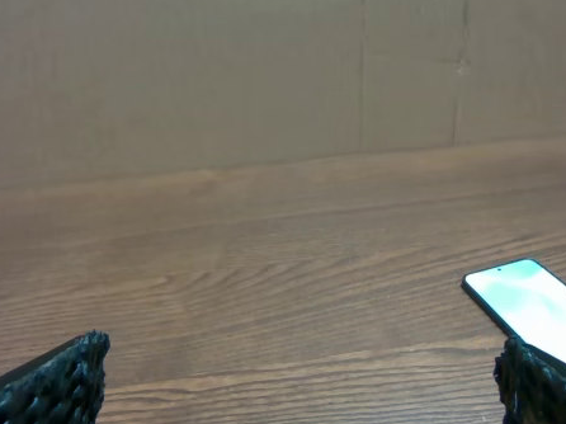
Question: Is the phone beyond where the jaws end up after a 29 cm advance along their pointing direction?
a) No
b) Yes
Answer: a)

Question: Does the phone appear on the right-hand side relative to the gripper?
a) Yes
b) No
Answer: a)

